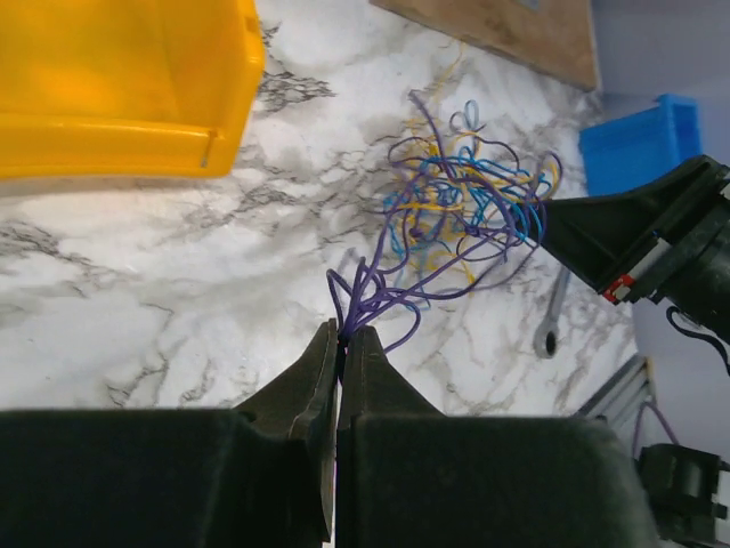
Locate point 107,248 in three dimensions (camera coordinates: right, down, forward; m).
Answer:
(-0.131, -0.016, 0.222)

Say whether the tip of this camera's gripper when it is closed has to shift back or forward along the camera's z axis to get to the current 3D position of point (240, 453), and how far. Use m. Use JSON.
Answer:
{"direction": "back", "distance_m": 0.115}

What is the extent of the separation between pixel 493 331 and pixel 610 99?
499 millimetres

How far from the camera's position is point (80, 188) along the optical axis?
0.216m

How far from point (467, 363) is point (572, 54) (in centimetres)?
45.5

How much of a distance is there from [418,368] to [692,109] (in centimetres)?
56.7

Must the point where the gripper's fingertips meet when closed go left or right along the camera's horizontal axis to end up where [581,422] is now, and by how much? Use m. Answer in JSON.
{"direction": "right", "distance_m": 0.023}

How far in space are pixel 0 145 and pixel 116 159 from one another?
4.1cm

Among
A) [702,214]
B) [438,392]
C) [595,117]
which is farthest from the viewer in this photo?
[595,117]

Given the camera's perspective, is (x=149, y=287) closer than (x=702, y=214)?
Yes

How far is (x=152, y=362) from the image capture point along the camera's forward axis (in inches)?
9.19

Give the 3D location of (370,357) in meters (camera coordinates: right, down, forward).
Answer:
(0.000, 0.019, 0.108)

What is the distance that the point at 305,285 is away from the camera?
30.0 cm

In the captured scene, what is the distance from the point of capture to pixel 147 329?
23.3 cm

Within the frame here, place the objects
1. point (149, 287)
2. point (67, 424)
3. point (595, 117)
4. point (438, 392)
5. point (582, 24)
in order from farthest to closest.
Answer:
point (595, 117) > point (582, 24) > point (438, 392) > point (149, 287) > point (67, 424)

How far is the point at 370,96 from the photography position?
1.151ft

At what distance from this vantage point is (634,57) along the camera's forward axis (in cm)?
67.4

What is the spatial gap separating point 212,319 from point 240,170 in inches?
3.60

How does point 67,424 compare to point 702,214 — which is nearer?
point 67,424

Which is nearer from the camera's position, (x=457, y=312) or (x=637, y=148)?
(x=457, y=312)

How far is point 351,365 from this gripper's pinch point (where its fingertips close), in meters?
0.046

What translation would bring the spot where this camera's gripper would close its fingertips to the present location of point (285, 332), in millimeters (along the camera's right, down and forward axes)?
(-47, 16, 140)

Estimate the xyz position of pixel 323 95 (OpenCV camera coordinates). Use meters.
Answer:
(-0.032, -0.132, 0.320)

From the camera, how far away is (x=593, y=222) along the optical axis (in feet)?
0.977

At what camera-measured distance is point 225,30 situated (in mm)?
199

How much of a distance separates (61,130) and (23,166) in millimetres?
20

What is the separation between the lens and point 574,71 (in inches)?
23.38
